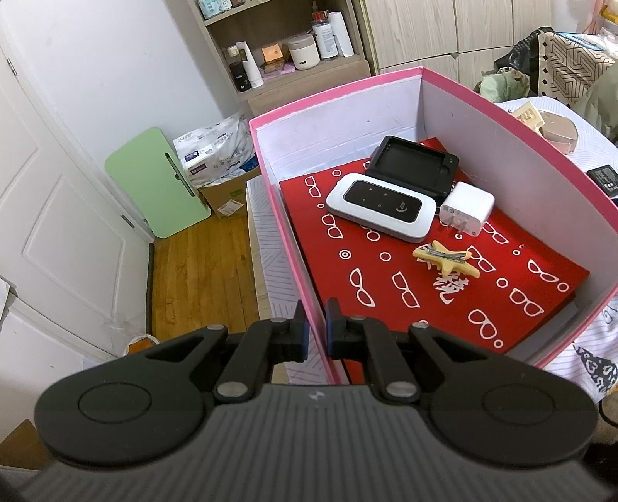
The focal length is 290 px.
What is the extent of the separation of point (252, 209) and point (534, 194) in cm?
29.4

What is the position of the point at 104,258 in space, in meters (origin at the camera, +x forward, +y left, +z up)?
(1.108, 1.008, -0.097)

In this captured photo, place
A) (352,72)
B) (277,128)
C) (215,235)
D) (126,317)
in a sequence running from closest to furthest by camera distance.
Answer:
1. (277,128)
2. (352,72)
3. (126,317)
4. (215,235)

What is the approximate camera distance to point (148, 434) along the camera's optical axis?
42mm

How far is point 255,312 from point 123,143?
109.0cm

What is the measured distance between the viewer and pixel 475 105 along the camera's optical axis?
0.221 metres

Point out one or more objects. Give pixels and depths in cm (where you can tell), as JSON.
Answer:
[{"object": "black cradle", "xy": [413, 166], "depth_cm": 27.8}, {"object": "green board", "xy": [158, 182], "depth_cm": 135.0}, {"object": "pink box", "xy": [332, 93]}, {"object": "white router", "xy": [379, 211], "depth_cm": 25.0}, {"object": "white plug", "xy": [466, 209], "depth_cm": 22.6}, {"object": "yellow star clip", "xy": [444, 259], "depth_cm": 20.7}]

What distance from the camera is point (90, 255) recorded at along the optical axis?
1.018 metres

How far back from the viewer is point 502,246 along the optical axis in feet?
0.691

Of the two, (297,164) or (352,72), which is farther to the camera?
(352,72)

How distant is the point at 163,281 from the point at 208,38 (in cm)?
117.3

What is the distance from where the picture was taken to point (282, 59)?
946 millimetres

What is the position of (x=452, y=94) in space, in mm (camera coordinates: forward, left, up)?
(244, -140, 147)

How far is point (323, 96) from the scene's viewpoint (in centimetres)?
27.7

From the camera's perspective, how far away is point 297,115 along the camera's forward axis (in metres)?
0.282

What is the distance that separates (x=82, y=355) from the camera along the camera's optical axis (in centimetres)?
74.9

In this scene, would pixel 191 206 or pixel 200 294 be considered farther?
pixel 191 206

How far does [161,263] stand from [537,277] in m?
1.637
